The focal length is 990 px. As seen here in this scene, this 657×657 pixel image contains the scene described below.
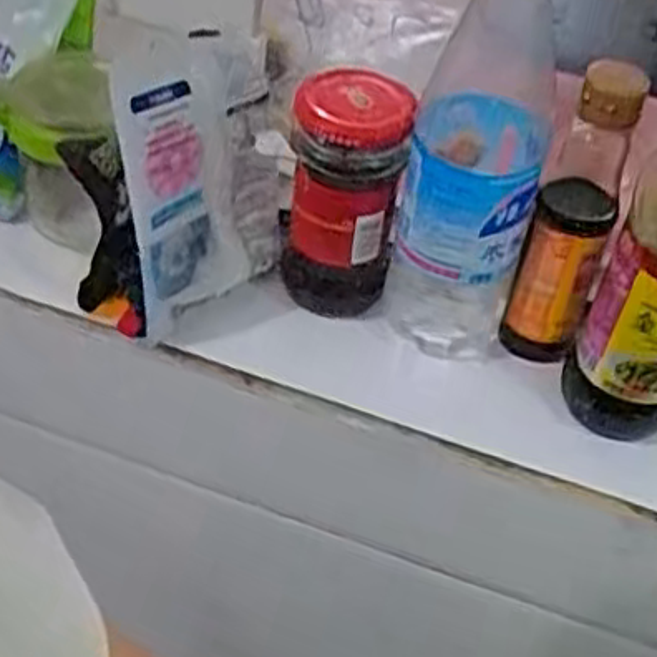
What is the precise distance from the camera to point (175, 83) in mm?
511

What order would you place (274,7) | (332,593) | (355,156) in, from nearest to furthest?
1. (355,156)
2. (274,7)
3. (332,593)

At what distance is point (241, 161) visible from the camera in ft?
1.838

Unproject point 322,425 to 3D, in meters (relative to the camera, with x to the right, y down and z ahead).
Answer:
(-0.003, 0.055, 0.560)

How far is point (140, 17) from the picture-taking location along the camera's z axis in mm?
557

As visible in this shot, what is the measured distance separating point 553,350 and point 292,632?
298 millimetres

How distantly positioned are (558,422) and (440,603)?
16.8cm

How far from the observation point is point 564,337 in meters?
0.567

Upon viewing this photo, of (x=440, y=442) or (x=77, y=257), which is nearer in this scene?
(x=440, y=442)

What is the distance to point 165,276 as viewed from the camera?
0.539 metres

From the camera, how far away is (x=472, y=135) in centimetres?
53.3

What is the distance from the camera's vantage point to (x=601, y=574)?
565 millimetres

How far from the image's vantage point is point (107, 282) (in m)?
0.556

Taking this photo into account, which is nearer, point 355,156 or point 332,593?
point 355,156

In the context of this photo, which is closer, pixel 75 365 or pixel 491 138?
pixel 491 138

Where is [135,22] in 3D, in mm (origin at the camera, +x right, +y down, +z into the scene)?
(-110, -174, 563)

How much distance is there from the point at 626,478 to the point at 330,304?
19.3cm

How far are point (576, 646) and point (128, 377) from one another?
325 mm

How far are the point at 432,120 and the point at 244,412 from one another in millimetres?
198

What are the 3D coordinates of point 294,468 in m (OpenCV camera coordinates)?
(-0.021, 0.085, 0.599)

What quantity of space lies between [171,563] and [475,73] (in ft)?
1.309

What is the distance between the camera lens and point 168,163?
20.08 inches

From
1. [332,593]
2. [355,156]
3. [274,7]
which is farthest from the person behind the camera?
[332,593]
